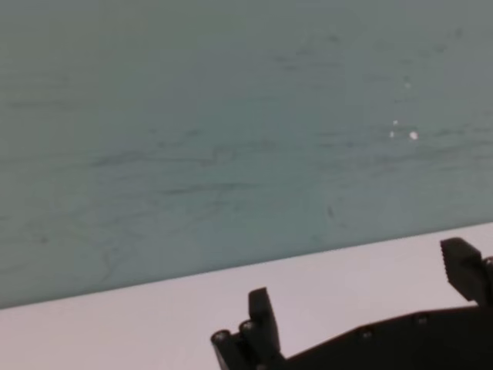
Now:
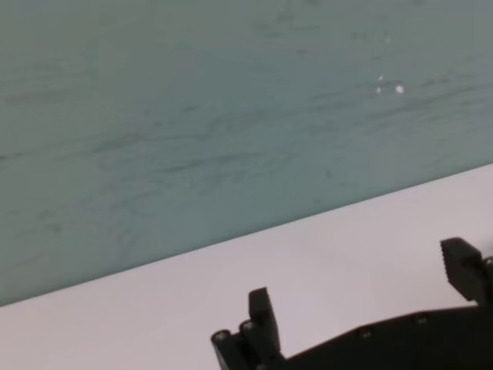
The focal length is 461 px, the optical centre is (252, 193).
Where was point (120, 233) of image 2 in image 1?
[112, 251]
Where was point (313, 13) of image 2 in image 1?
[332, 51]
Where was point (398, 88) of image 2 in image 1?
[412, 134]
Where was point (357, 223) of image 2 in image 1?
[355, 269]
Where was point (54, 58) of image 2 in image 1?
[66, 68]
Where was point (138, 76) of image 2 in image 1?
[149, 95]
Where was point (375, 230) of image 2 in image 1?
[373, 280]
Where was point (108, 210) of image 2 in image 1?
[102, 227]
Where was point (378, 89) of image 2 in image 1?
[391, 134]
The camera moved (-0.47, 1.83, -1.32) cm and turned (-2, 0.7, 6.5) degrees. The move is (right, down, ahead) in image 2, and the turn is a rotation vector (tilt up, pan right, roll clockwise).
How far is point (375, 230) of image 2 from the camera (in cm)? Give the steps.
Match in image 1: (373, 280)
Lens distortion: small
Without the rotation = (373, 280) rotated by (2, -0.7, -6.5) degrees = (374, 249)
Disparity in y = 249 - 230 = 19 px
Pixels from centre = 249 - 193 = 56 px
Depth = (focal length * move down - pixels from centre * move ahead) / disparity = (461 * 1.83 - 56 * (-1.32)) / 19 = (843.63 - (-73.92)) / 19 = 917.55 / 19 = 48.3 cm
